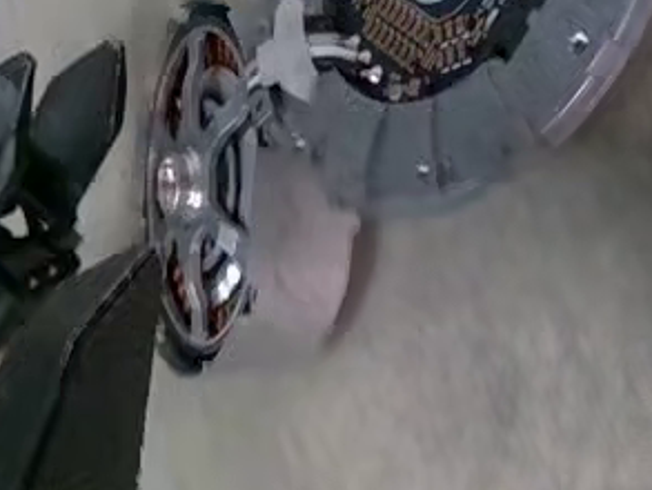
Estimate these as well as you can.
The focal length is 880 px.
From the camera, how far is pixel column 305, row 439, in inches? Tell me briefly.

From the lens, pixel column 305, row 439 is about 8.7 in away.

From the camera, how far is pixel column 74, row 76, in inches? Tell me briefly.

From the lens, pixel column 74, row 76 is about 10.9 in away.

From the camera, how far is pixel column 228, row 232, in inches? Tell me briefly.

From the lens, pixel column 228, row 232 is about 7.5 in away.

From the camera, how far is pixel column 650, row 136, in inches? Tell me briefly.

From the lens, pixel column 650, row 136 is about 4.8 in away.

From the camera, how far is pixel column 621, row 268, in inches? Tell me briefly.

From the lens, pixel column 621, row 268 is about 5.1 in away.

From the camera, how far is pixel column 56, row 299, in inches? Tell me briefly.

From the lens, pixel column 56, row 299 is about 3.6 in away.

